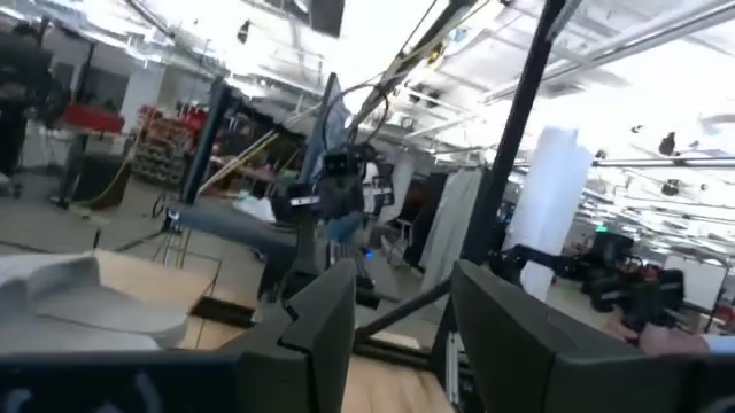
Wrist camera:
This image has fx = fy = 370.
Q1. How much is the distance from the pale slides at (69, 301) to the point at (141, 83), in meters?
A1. Around 4.80 meters, point to point.

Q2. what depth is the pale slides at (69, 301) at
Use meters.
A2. Roughly 0.38 meters.

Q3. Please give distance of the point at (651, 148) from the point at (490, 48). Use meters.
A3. Roughly 2.37 meters in a straight line.

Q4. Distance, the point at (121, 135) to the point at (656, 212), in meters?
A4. Just about 6.18 meters.

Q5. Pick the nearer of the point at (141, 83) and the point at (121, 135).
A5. Closer: the point at (121, 135)

